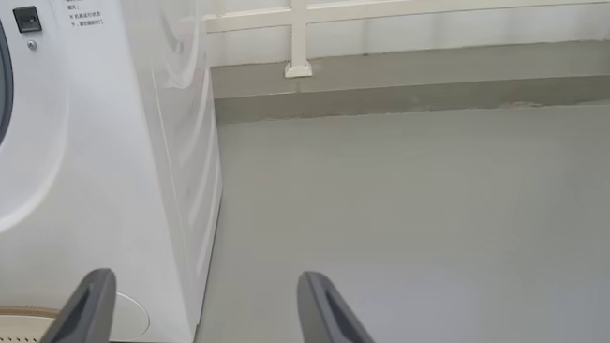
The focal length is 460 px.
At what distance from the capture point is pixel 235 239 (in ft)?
2.66

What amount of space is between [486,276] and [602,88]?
2.228ft

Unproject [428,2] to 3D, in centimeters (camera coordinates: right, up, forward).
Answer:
(27.1, 38.7, 120.1)

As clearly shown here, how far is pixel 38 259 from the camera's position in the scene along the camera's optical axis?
501 millimetres

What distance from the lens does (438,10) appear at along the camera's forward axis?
121.0 cm

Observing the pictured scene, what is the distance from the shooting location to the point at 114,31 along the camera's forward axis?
37.0cm

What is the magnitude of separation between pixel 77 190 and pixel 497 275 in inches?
23.41

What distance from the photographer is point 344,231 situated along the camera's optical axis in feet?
2.71

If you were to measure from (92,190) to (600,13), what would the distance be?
4.376 feet

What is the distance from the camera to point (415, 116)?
1.20 meters

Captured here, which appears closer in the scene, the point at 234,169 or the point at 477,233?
the point at 477,233

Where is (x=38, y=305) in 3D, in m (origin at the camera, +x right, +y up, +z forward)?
(-0.344, -0.175, 0.544)

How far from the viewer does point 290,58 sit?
129.2cm

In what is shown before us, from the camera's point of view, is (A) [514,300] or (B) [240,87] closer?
(A) [514,300]

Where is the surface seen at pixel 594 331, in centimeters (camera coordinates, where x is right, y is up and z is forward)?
(35.0, -19.9, 65.5)

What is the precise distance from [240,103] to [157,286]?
0.72 metres

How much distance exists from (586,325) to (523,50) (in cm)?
84.5

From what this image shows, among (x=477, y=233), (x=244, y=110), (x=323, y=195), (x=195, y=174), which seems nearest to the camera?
(x=195, y=174)

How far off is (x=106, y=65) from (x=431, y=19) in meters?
1.10

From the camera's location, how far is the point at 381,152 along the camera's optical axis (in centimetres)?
105.5

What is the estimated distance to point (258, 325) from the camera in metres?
0.65

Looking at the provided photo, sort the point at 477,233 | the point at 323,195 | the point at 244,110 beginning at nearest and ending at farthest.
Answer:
the point at 477,233, the point at 323,195, the point at 244,110

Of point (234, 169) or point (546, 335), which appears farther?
point (234, 169)
